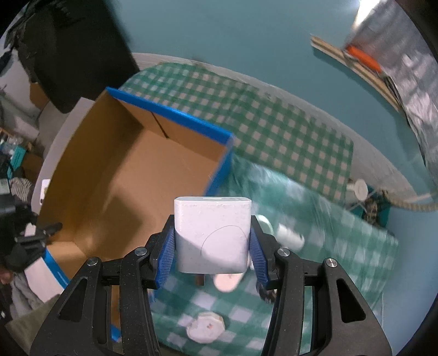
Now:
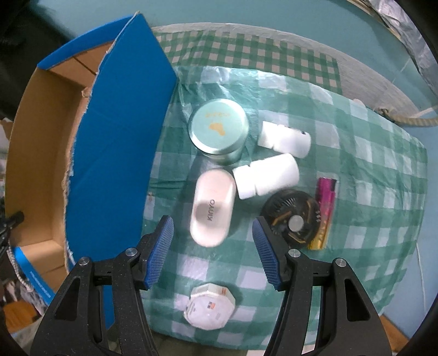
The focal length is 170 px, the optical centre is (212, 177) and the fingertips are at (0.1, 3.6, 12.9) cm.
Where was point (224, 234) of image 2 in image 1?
[234, 285]
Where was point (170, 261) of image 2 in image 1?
[186, 291]
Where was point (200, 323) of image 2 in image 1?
[197, 337]
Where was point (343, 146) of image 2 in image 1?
[325, 244]
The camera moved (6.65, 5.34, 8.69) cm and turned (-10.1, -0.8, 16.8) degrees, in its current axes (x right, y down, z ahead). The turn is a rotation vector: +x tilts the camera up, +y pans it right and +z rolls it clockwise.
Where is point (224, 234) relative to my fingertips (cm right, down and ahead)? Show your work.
In image 1: (234, 285)
Lens distortion: too large to triangulate
Estimated depth ≈ 15.2 cm
Right of the camera ≈ 1.1 cm
Down from the camera ≈ 5.3 cm
From the fingertips = (right, down, depth) - fingertips = (1.1, 5.3, 15.2) - (0.1, 3.6, 12.9) = (1.0, 1.7, 2.3) cm
Between the fingers? no
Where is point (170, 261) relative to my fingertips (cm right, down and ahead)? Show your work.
In image 1: (186, 291)
Lens distortion: too large to triangulate
Estimated depth ≈ 18.3 cm
Right of the camera ≈ -5.0 cm
Down from the camera ≈ 10.2 cm
From the fingertips = (right, down, depth) - fingertips = (-5.0, 10.2, 18.3) - (0.1, 3.6, 12.9) = (-5.1, 6.6, 5.4) cm
Between the fingers? no
